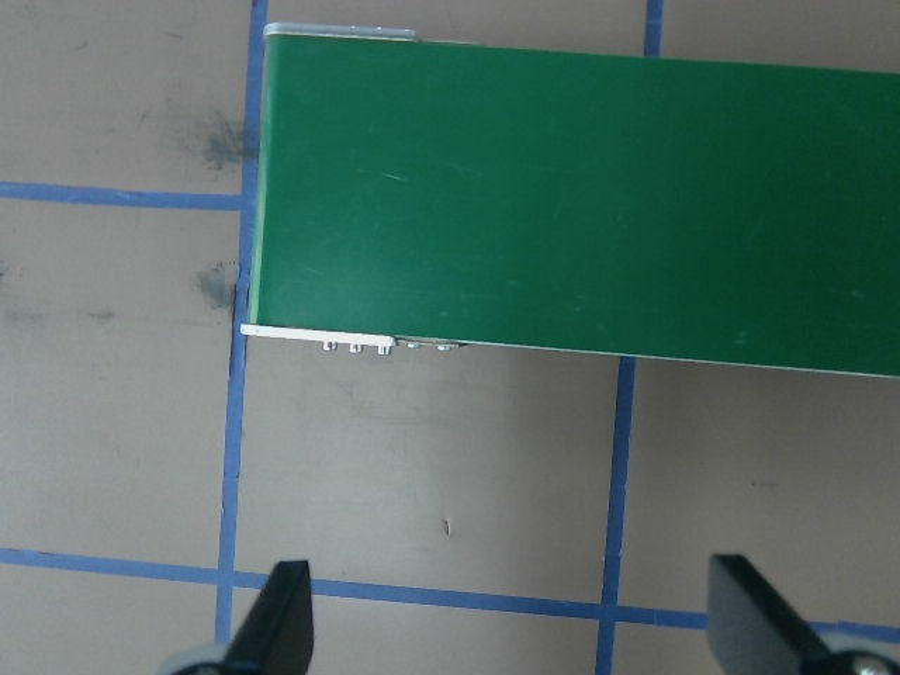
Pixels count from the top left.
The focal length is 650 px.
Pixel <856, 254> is 7.2 centimetres above the work surface.
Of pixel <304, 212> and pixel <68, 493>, pixel <304, 212> is higher.
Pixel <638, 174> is 7.3 centimetres above the work surface.
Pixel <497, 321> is 7.4 centimetres above the work surface.
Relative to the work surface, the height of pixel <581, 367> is 0.0 centimetres.
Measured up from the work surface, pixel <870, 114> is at 7.2 centimetres.
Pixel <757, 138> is 7.3 centimetres above the work surface.
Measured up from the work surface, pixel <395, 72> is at 7.4 centimetres.
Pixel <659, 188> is 7.3 centimetres above the work surface.
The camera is 40.2 centimetres above the work surface.
